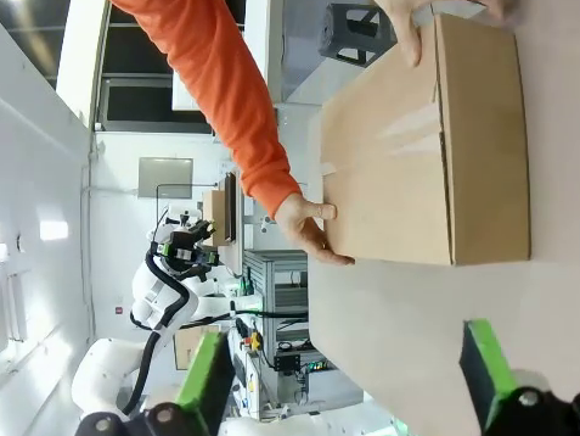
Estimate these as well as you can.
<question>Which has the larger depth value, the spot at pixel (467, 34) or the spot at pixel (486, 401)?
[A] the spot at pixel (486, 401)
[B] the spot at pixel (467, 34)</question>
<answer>B</answer>
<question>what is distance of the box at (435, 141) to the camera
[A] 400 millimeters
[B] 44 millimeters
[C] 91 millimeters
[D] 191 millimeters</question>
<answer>A</answer>
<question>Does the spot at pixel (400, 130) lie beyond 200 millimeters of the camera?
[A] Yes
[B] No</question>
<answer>A</answer>
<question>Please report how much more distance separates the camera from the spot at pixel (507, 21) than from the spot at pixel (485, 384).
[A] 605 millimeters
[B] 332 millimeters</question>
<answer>B</answer>
